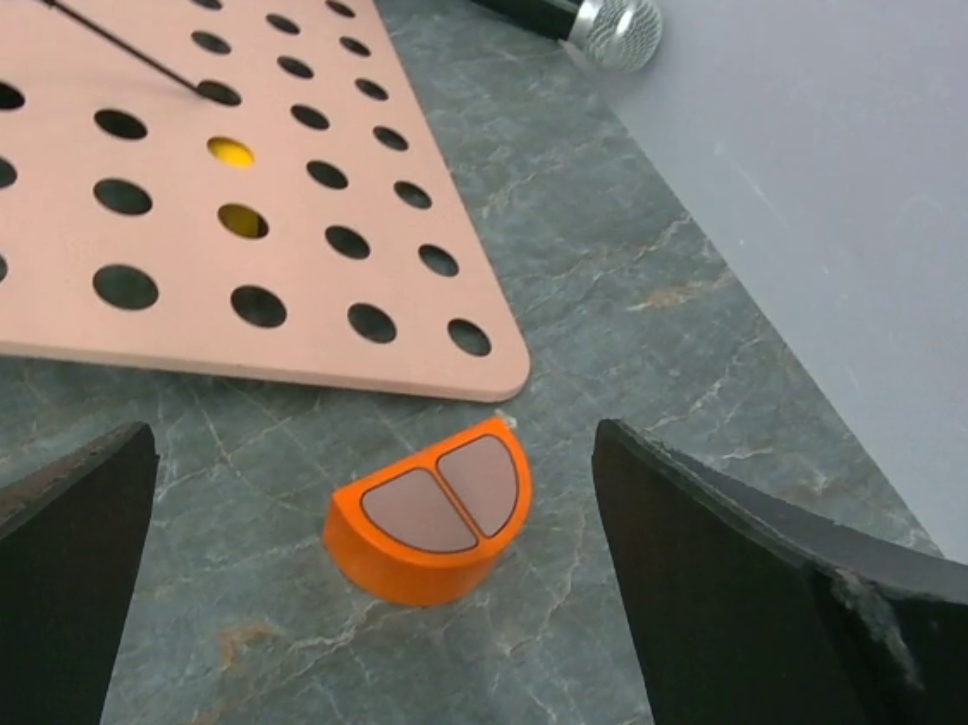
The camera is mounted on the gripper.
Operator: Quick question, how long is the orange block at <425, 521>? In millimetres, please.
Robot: 63 mm
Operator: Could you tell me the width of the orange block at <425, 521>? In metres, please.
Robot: 0.044 m
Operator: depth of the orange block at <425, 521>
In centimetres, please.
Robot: 21.5 cm
